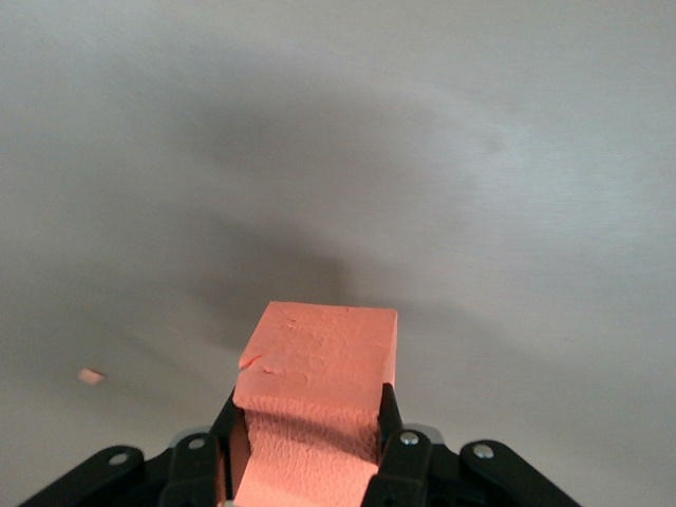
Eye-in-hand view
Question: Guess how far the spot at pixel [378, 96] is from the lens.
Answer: Its depth is about 0.21 m.

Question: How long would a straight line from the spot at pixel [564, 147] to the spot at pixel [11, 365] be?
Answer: 0.39 m

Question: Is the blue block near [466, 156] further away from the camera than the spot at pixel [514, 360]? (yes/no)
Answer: I can't spot any blue block.

